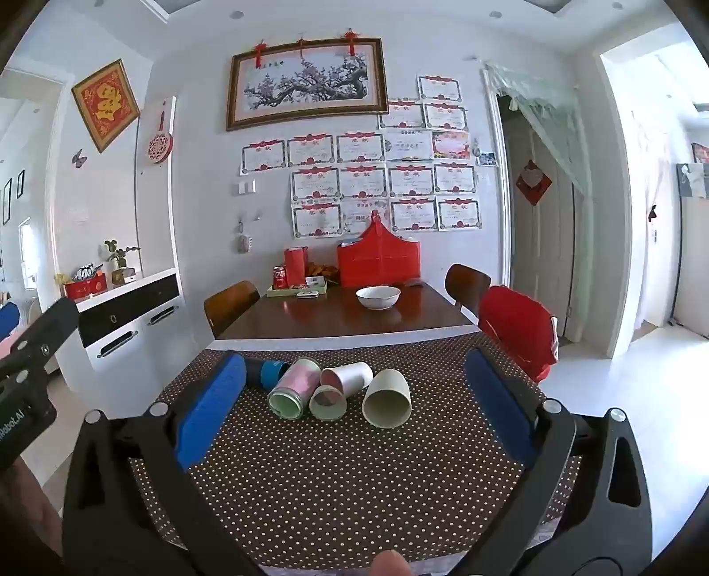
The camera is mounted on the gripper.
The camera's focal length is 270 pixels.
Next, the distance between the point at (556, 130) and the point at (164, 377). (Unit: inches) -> Roughly 125.4 inches in a straight line.
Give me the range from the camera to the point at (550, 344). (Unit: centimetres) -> 55.2 centimetres from the camera.
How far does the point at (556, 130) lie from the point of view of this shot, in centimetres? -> The camera is 142.7 centimetres from the point at (556, 130).
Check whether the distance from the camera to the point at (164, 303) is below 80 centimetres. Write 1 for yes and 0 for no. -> 0
